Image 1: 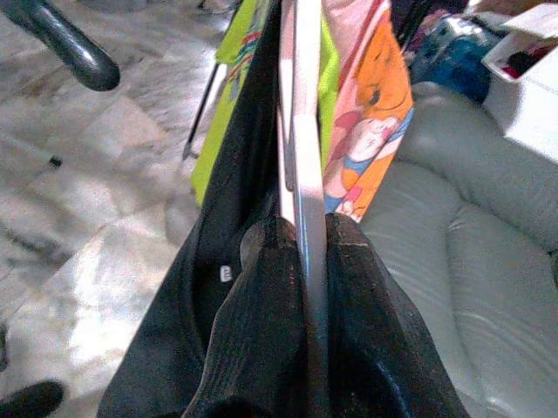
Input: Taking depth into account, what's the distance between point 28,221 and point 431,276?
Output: Estimated: 97.8 cm.
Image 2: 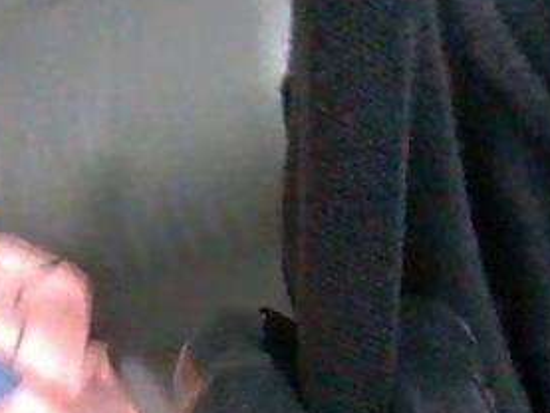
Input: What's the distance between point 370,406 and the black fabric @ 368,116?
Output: I'd say 2.4 cm.
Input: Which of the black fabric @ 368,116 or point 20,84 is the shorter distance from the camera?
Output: The black fabric @ 368,116 is closer.
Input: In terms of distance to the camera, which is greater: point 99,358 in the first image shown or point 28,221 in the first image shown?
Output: The more distant is point 28,221 in the first image shown.
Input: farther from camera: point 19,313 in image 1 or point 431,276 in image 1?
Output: Probably point 19,313 in image 1.
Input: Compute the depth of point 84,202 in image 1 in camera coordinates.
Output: That's 101.1 cm.
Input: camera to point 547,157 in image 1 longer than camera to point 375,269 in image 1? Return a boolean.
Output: True
